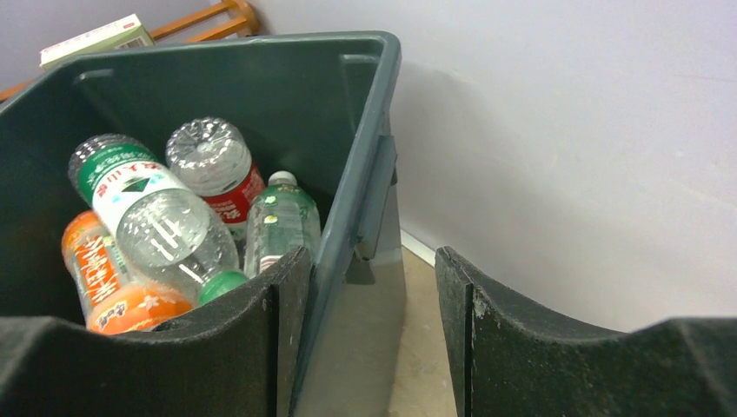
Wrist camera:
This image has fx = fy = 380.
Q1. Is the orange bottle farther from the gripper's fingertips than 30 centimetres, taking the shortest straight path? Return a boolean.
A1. false

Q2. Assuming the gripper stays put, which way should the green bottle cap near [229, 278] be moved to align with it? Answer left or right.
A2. right

